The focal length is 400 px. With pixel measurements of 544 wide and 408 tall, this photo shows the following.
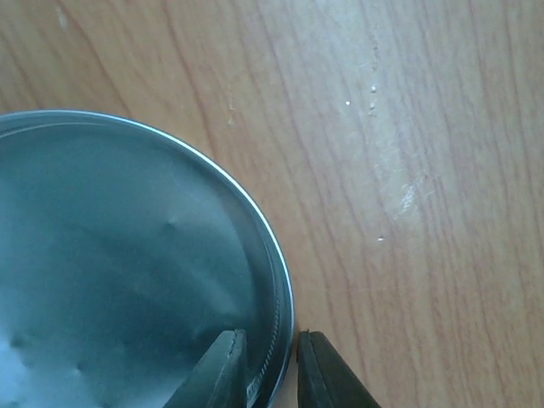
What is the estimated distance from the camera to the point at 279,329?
0.318ft

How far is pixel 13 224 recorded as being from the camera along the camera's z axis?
84 millimetres

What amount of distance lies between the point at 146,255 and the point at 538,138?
10.2cm

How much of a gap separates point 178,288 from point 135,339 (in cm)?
1.6

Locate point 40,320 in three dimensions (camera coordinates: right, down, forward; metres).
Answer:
(-0.052, 0.026, 0.089)

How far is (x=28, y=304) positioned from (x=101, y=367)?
0.02 m

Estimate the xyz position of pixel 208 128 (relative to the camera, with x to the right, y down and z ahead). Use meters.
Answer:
(-0.014, -0.016, 0.089)

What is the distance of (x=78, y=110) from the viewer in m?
0.08

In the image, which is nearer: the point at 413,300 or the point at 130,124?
the point at 130,124

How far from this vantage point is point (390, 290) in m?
0.10

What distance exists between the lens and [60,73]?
8.2cm

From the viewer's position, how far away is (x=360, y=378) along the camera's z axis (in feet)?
0.35

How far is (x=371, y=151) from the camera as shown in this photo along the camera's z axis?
0.316 feet

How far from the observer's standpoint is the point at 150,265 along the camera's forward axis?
90mm

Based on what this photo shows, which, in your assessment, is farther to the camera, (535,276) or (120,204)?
(535,276)

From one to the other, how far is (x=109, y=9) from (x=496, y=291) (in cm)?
11.7

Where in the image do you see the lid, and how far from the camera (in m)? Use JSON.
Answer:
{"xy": [81, 272], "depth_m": 0.088}
